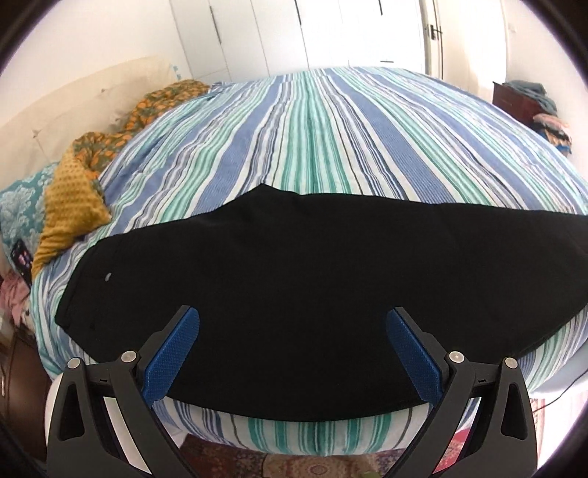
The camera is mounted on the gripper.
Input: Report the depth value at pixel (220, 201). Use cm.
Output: 30 cm
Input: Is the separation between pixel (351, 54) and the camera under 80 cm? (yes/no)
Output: no
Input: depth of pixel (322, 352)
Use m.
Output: 0.12 m
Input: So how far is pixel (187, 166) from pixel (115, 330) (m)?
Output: 0.34 m
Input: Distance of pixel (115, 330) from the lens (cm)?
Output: 15 cm
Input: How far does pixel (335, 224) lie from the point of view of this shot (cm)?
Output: 20 cm
